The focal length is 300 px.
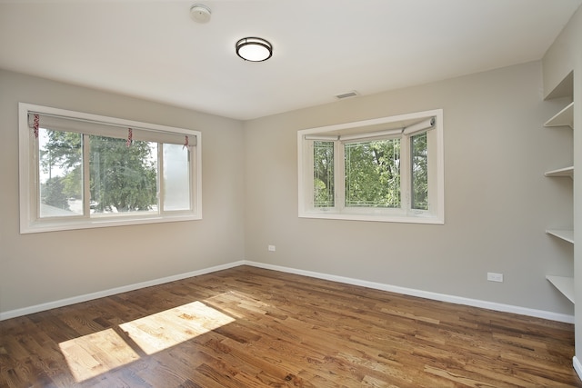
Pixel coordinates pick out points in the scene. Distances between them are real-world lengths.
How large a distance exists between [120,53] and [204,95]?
131cm

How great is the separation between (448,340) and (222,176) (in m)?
3.95

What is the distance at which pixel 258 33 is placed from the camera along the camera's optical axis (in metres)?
2.44

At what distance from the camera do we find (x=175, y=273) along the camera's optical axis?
14.7 ft

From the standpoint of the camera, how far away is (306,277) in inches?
180

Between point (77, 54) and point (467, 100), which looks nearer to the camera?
point (77, 54)

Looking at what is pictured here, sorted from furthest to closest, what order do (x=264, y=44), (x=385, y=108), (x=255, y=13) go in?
(x=385, y=108), (x=264, y=44), (x=255, y=13)

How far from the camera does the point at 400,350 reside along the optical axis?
7.93 feet

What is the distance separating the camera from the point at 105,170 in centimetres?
384

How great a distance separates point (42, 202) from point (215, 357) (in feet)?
8.88

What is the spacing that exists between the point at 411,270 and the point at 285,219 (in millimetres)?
2065

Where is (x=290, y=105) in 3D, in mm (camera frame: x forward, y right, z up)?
(4559, -7, 1357)

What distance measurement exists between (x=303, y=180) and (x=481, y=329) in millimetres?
2945

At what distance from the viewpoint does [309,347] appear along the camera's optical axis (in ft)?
8.12

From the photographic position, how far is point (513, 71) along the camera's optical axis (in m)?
3.11

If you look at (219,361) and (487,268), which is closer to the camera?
(219,361)

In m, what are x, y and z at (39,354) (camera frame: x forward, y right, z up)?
(2.38, -2.02, -1.30)

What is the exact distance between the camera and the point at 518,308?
10.1ft

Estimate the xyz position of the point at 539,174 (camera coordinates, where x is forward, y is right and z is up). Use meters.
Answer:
(2.99, 2.51, 0.20)

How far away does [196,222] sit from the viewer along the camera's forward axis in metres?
4.75

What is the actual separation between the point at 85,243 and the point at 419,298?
4103 millimetres

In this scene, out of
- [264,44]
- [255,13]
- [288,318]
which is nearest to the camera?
[255,13]
